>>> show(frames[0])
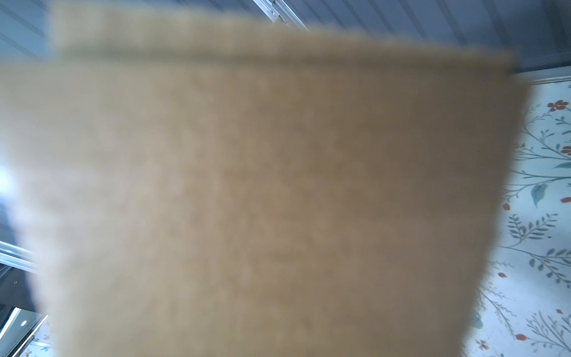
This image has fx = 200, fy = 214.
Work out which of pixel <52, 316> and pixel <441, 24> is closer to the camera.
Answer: Pixel <52, 316>
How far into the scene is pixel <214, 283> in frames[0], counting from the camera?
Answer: 7.9 cm
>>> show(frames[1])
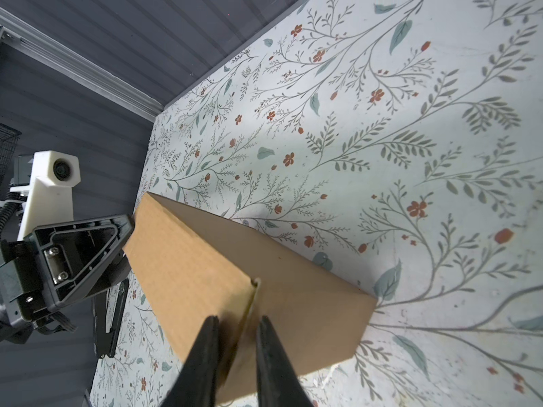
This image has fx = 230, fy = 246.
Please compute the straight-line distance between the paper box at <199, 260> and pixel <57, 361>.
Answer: 67.0 cm
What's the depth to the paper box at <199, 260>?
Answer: 11.5 cm
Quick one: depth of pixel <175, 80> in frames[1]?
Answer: 57.7 cm
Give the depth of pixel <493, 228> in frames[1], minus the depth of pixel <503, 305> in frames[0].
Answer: -6.9 cm
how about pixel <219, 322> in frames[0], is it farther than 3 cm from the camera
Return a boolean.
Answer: True
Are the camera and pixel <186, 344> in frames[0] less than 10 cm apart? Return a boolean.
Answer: True
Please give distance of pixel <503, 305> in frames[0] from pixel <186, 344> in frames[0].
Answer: 37.1 cm
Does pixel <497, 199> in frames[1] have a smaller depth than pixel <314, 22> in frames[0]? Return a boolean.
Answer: True
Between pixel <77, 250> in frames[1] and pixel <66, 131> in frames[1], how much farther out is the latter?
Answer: 32.4 cm
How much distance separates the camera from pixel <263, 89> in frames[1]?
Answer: 36.0 cm
